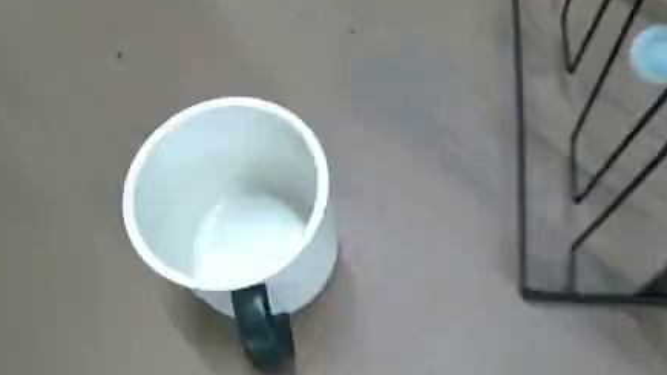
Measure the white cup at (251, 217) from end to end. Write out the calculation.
Real size ≈ 11.6 cm
Opposite edges: (157, 128), (324, 286)
Size in the image = sqrt((324 - 157)^2 + (286 - 128)^2) = 230 px
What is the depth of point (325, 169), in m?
0.267
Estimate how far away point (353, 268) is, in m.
0.341
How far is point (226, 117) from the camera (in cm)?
29.2
